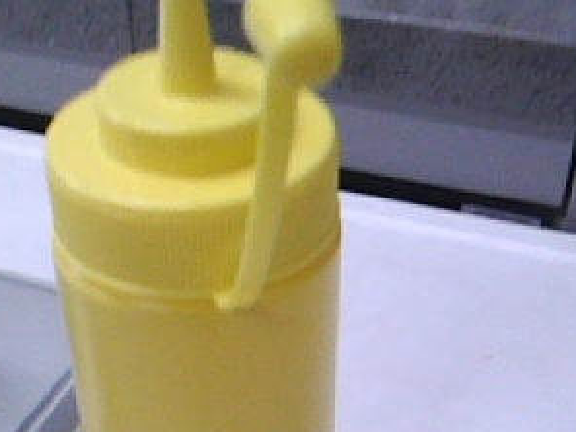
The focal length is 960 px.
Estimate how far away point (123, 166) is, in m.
0.183
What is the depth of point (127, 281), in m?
0.181
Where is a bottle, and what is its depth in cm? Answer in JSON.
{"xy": [195, 166], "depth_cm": 17.8}
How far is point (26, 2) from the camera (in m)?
0.492
